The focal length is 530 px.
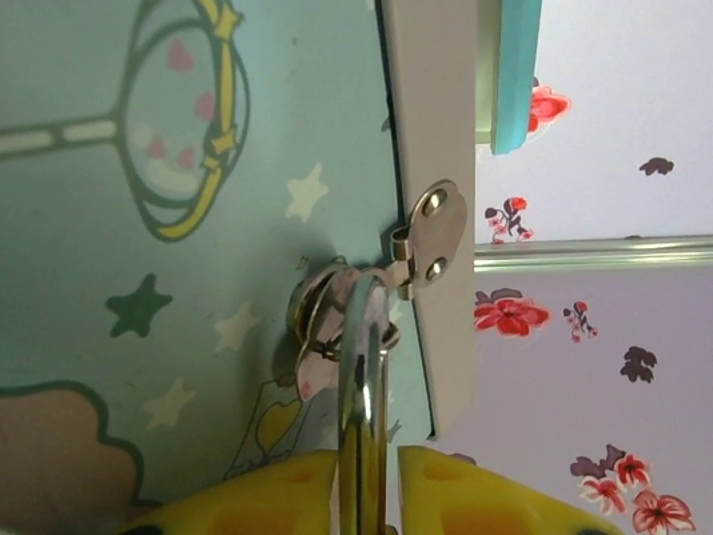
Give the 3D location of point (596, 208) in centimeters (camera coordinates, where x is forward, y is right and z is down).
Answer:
(77.5, 35.6, -8.7)

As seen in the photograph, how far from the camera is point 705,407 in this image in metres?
0.692

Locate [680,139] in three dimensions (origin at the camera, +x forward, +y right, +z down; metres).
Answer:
(0.661, 0.411, -0.162)

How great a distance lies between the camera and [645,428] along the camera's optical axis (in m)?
0.690

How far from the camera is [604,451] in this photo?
26.88 inches

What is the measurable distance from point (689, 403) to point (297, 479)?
0.788m

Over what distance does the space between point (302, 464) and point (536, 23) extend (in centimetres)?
23.5

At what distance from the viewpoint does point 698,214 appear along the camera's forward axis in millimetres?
764

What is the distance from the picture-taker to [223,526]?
0.228ft

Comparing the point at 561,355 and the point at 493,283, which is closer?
the point at 561,355

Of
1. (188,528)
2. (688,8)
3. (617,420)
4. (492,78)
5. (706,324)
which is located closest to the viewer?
(188,528)

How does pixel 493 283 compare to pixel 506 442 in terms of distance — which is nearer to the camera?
pixel 506 442

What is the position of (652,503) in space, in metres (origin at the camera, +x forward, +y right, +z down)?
(0.639, 0.368, 0.295)

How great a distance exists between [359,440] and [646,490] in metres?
0.726

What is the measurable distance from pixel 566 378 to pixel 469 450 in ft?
0.582

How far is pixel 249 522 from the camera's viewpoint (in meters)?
0.071

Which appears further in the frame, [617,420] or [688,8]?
[617,420]

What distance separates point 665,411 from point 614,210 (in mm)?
293

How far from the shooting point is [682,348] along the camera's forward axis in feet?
2.432

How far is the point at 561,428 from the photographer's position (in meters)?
0.709

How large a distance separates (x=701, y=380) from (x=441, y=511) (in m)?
0.804

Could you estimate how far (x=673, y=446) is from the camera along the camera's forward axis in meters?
0.672

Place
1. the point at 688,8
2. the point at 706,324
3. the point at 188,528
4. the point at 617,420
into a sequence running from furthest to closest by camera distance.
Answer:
the point at 706,324 → the point at 617,420 → the point at 688,8 → the point at 188,528
